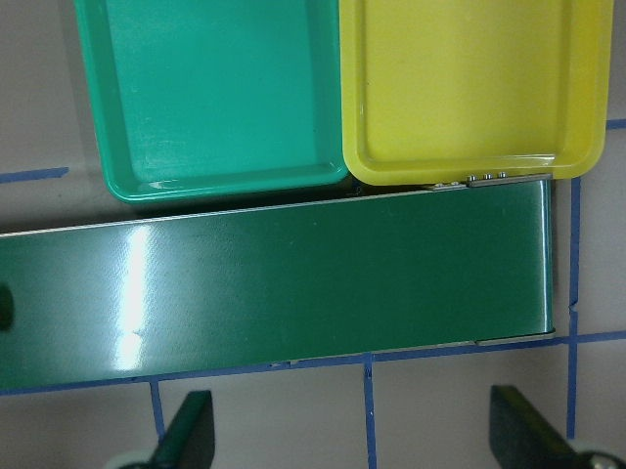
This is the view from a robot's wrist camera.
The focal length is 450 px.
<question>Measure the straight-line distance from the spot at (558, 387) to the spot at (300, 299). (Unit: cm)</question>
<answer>33.4</answer>
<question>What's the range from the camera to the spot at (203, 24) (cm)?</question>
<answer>45.3</answer>
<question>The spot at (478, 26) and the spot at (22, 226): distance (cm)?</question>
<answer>52.0</answer>
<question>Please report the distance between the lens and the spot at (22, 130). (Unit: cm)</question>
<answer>46.9</answer>
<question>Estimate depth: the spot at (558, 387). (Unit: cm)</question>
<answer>52.9</answer>
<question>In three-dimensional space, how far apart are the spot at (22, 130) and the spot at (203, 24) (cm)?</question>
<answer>21.7</answer>
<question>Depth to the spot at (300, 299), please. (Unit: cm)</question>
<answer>43.0</answer>
